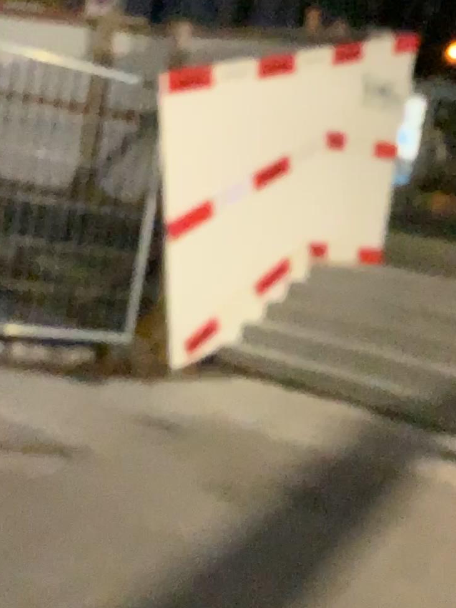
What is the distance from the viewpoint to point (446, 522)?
4.70 meters

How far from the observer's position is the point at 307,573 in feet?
12.2

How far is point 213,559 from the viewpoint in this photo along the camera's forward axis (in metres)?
3.67

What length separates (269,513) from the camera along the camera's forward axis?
14.3ft

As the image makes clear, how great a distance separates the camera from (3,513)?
12.7 ft

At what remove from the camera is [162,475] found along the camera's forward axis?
15.2 feet
